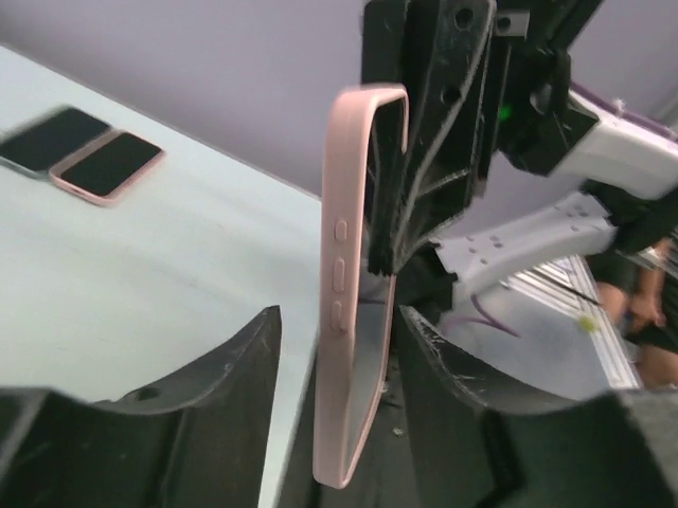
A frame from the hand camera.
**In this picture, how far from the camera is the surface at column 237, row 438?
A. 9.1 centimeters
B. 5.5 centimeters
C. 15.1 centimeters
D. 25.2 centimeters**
A. 9.1 centimeters

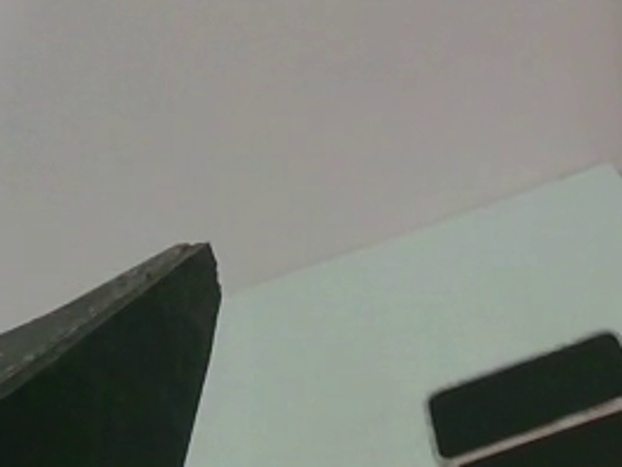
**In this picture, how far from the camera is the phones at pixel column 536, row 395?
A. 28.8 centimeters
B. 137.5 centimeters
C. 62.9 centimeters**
C. 62.9 centimeters

